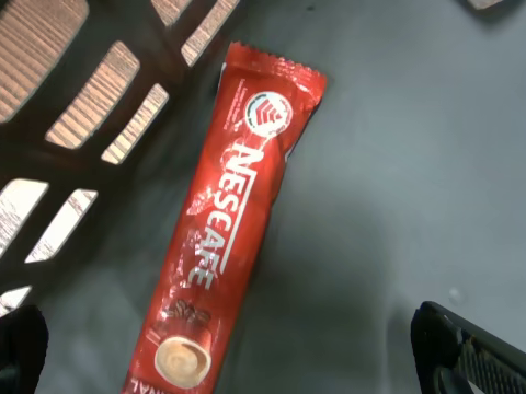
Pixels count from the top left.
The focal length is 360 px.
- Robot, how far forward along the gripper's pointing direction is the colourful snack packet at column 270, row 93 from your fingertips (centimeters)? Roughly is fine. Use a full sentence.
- The approach depth from the fingertips to the colourful snack packet at column 270, row 93 is about 4 cm.
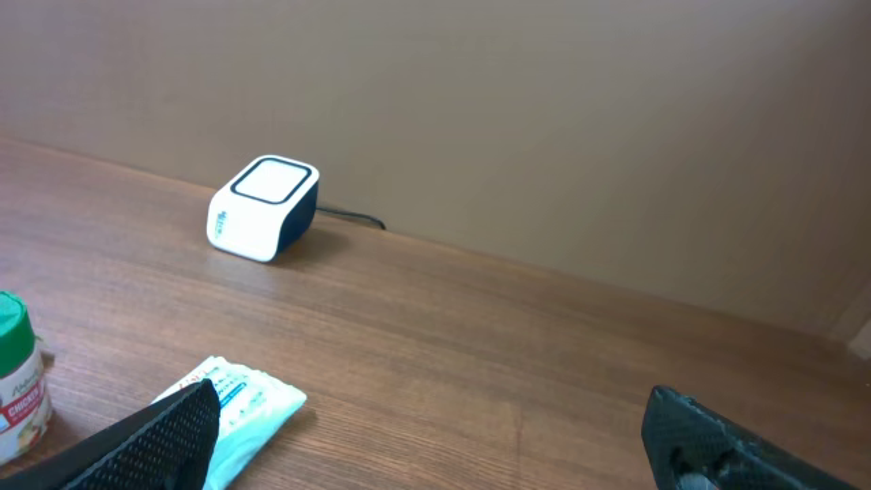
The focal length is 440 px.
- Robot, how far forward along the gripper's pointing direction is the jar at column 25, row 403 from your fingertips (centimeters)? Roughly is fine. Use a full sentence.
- The approach depth from the fingertips to the jar at column 25, row 403 is about 11 cm.
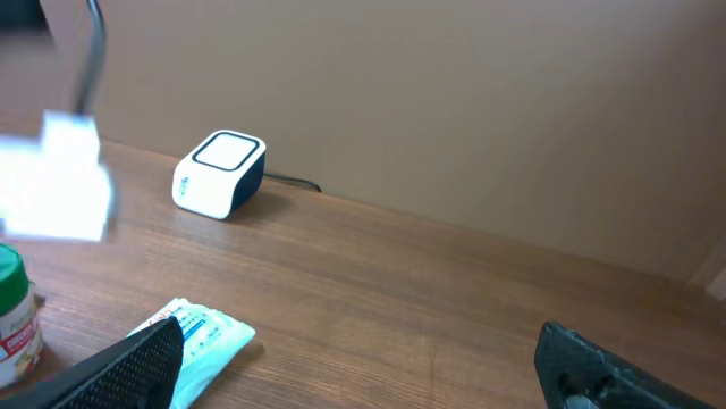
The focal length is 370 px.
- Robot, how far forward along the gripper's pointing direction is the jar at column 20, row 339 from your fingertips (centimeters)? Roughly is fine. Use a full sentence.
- The approach depth from the fingertips to the jar at column 20, row 339 is about 11 cm.
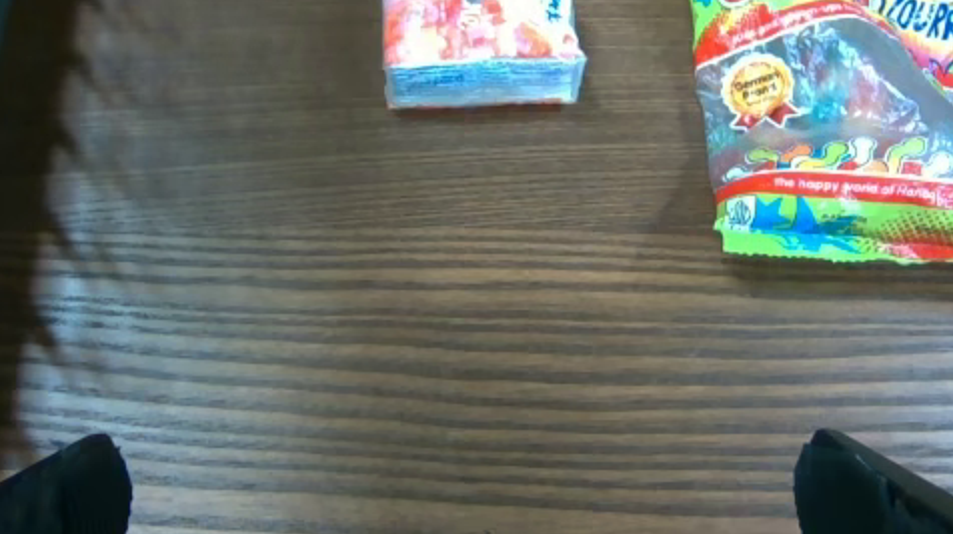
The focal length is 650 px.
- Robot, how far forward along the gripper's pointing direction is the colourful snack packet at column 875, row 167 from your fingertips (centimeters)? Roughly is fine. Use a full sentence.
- The approach depth from the fingertips to the colourful snack packet at column 875, row 167 is about 13 cm.
